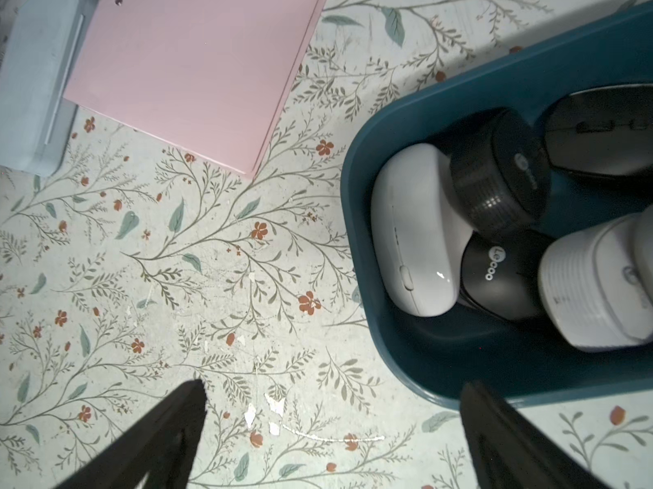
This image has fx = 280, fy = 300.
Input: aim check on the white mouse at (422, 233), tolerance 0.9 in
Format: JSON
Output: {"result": false}
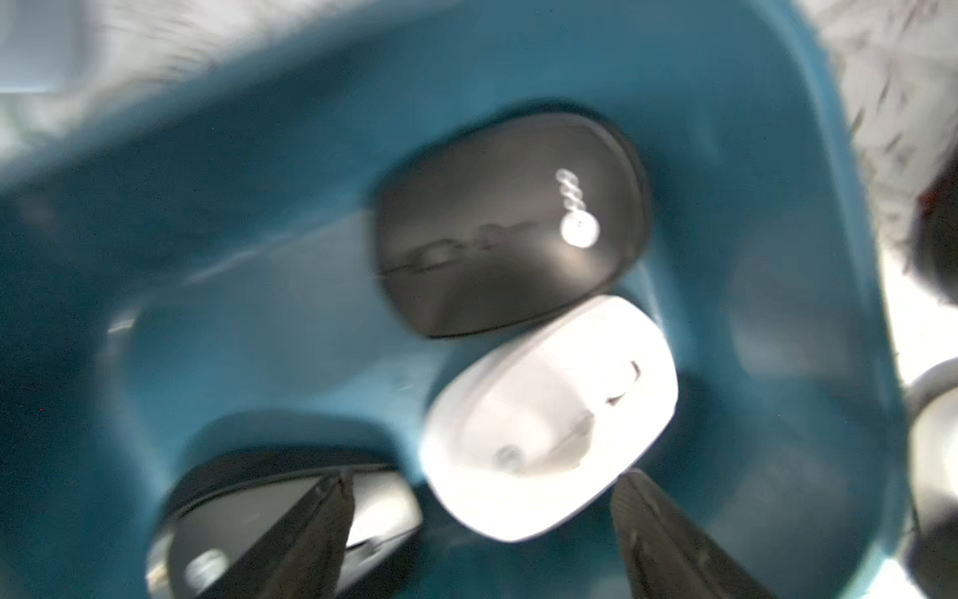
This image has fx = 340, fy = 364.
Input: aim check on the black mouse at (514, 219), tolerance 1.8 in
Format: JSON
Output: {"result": false}
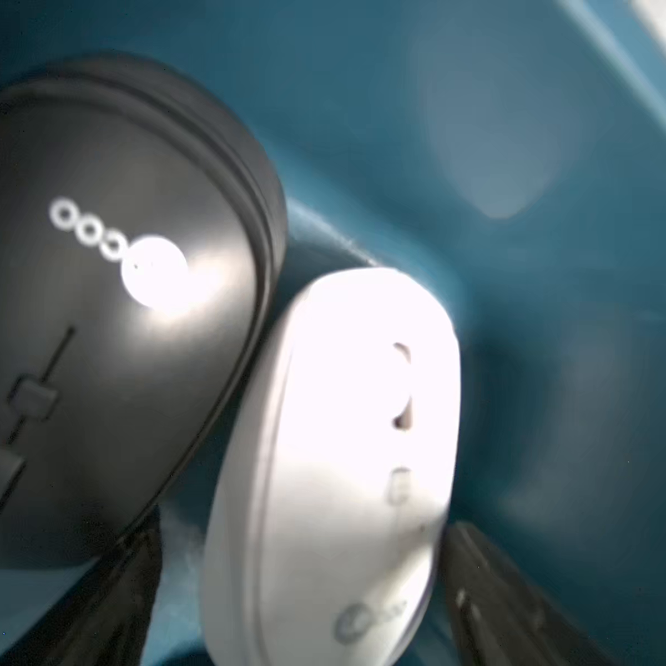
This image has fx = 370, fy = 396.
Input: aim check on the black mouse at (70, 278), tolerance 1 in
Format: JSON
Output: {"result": false}
